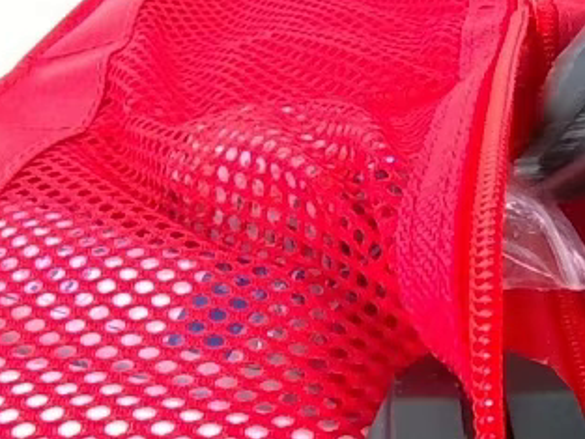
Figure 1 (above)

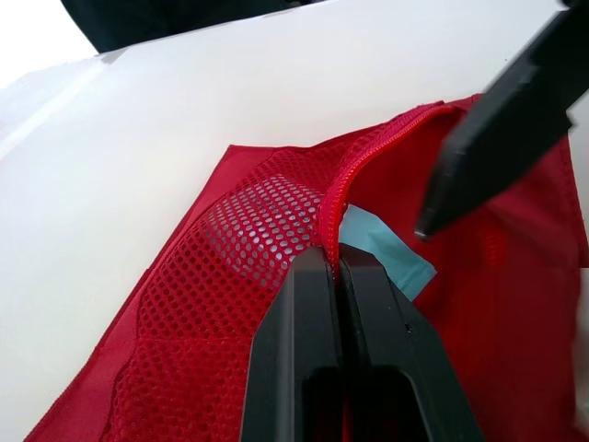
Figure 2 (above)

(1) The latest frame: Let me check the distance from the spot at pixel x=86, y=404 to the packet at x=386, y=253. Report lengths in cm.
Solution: 11.4 centimeters
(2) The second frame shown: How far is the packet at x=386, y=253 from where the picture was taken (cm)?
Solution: 12.0 centimeters
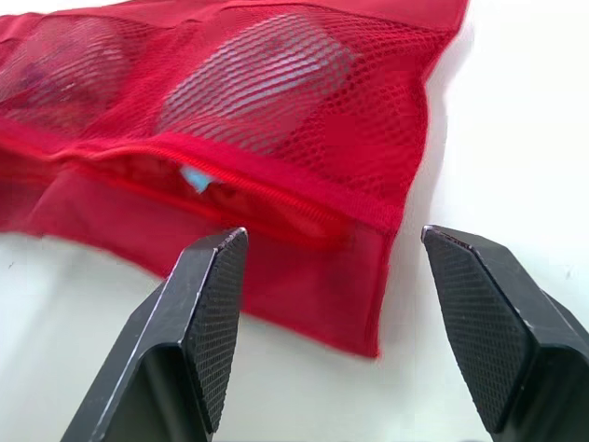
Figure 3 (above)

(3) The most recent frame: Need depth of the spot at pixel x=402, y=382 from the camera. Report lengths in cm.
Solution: 10.7 centimeters
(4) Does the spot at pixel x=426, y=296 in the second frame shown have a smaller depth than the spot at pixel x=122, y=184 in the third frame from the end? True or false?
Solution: true
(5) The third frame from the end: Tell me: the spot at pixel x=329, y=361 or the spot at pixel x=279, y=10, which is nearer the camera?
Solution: the spot at pixel x=329, y=361
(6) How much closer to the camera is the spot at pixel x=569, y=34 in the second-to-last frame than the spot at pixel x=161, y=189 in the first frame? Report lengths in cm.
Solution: 4.6 centimeters
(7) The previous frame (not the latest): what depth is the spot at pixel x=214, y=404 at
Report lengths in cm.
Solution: 10.2 centimeters
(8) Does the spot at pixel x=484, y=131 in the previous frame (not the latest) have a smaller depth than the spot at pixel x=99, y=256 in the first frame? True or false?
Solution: true
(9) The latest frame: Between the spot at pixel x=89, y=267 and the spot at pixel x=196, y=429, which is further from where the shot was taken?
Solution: the spot at pixel x=89, y=267
